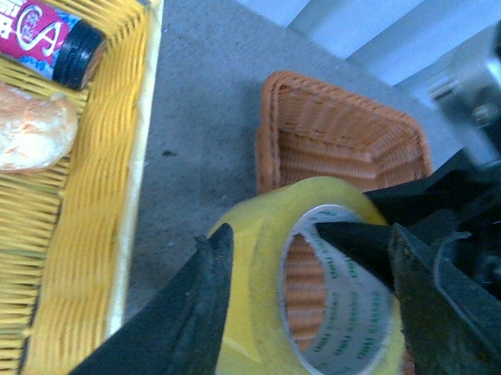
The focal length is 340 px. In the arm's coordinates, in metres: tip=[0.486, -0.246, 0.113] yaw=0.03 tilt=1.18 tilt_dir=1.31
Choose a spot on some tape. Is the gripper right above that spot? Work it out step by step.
Tape: pixel (259, 281)
Going straight down, the gripper lands at: (242, 266)
Error right in the picture: about 0.008 m
Error up in the picture: about -0.004 m
Picture right, in the arm's axes = (cos(yaw), sin(yaw)) = (cos(0.03), sin(0.03)) = (1.000, 0.030)
Picture up, in the arm's axes = (-sin(yaw), cos(yaw)) = (-0.030, 1.000)
Move = error right * picture right + error up * picture up = 0.008 * (1.000, 0.030) + (-0.004) * (-0.030, 1.000) = (0.008, -0.004) m
Goal = tip + move = (0.486, -0.246) + (0.008, -0.004) = (0.494, -0.250) m
Length of the move = sqrt(0.008^2 + (-0.004)^2) = 0.009 m
Lined up (within 0.02 m)? 0.009 < 0.02, so yes
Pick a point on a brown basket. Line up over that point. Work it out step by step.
Brown basket: pixel (344, 134)
Going straight down, the gripper lands at: (242, 266)
Error right in the picture: about 0.195 m
Error up in the picture: about 0.224 m
Picture right, in the arm's axes = (cos(yaw), sin(yaw)) = (cos(0.03), sin(0.03)) = (1.000, 0.030)
Picture up, in the arm's axes = (-sin(yaw), cos(yaw)) = (-0.030, 1.000)
Move = error right * picture right + error up * picture up = 0.195 * (1.000, 0.030) + 0.224 * (-0.030, 1.000) = (0.188, 0.230) m
Goal = tip + move = (0.486, -0.246) + (0.188, 0.230) = (0.674, -0.016) m
Length of the move = sqrt(0.188^2 + 0.230^2) = 0.297 m
Lined up before the move (within 0.02 m)? 0.297 >= 0.02, so no
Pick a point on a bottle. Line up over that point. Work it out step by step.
Bottle: pixel (43, 27)
Going straight down, the gripper lands at: (242, 266)
Error right in the picture: about -0.106 m
Error up in the picture: about 0.155 m
Picture right, in the arm's axes = (cos(yaw), sin(yaw)) = (cos(0.03), sin(0.03)) = (1.000, 0.030)
Picture up, in the arm's axes = (-sin(yaw), cos(yaw)) = (-0.030, 1.000)
Move = error right * picture right + error up * picture up = -0.106 * (1.000, 0.030) + 0.155 * (-0.030, 1.000) = (-0.111, 0.152) m
Goal = tip + move = (0.486, -0.246) + (-0.111, 0.152) = (0.375, -0.094) m
Length of the move = sqrt((-0.111)^2 + 0.152^2) = 0.188 m
Lined up before the move (within 0.02 m)? 0.188 >= 0.02, so no
